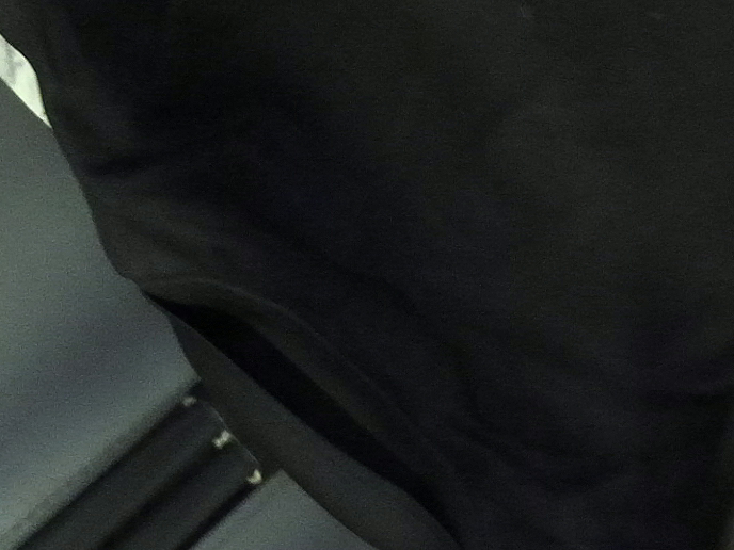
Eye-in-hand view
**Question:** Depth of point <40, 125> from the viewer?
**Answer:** Approximately 53.7 cm.

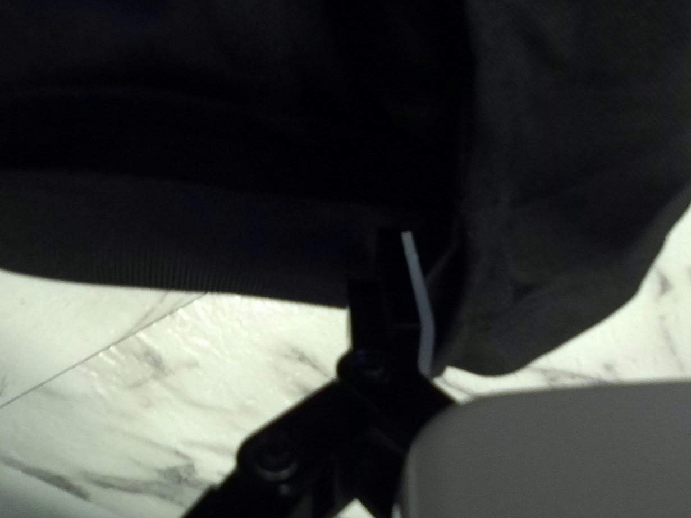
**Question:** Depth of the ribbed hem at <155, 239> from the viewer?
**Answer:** Approximately 13.5 cm.

